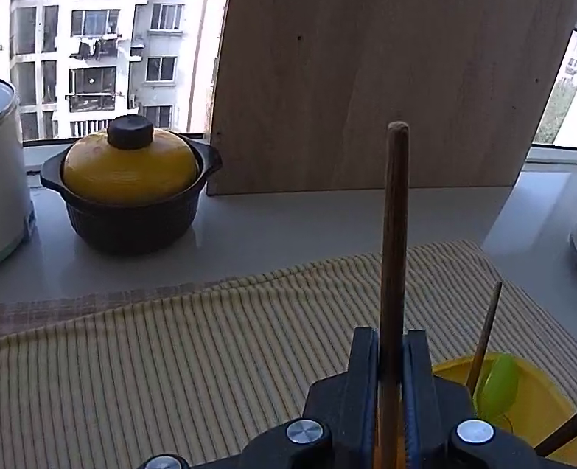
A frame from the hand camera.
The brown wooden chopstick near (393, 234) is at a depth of 0.105 metres.
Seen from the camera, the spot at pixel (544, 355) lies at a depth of 0.424 metres.
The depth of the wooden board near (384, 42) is 0.527 metres.
